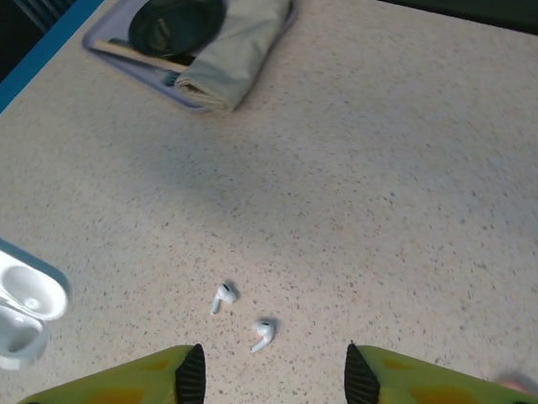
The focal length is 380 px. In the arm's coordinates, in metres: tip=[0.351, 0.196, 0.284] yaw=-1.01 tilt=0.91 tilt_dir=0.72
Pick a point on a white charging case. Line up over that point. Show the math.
White charging case: at (12, 292)
Going straight down, the gripper lands at: (337, 388)
Offset right in the picture ~ -0.124 m
Offset up in the picture ~ 0.034 m
Picture right, in the arm's axes = (cos(yaw), sin(yaw)) = (cos(-1.01), sin(-1.01)) = (0.532, -0.847)
Picture up, in the arm's axes = (-sin(yaw), cos(yaw)) = (0.847, 0.532)
Move = offset right * picture right + offset up * picture up = -0.124 * (0.532, -0.847) + 0.034 * (0.847, 0.532) = (-0.037, 0.123) m
Goal = tip + move = (0.351, 0.196) + (-0.037, 0.123) = (0.314, 0.319) m
Distance to move = sqrt((-0.037)**2 + 0.123**2) = 0.128 m
Lined up already (within 0.02 m)? 0.128 >= 0.02, so no
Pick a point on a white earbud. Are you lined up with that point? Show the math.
White earbud: at (263, 326)
Going straight down, the gripper lands at: (337, 388)
Offset right in the picture ~ -0.065 m
Offset up in the picture ~ 0.055 m
Picture right, in the arm's axes = (cos(yaw), sin(yaw)) = (cos(-1.01), sin(-1.01)) = (0.532, -0.847)
Picture up, in the arm's axes = (-sin(yaw), cos(yaw)) = (0.847, 0.532)
Move = offset right * picture right + offset up * picture up = -0.065 * (0.532, -0.847) + 0.055 * (0.847, 0.532) = (0.012, 0.084) m
Goal = tip + move = (0.351, 0.196) + (0.012, 0.084) = (0.363, 0.280) m
Distance to move = sqrt(0.012**2 + 0.084**2) = 0.085 m
Lined up (within 0.02 m)? 0.085 >= 0.02, so no
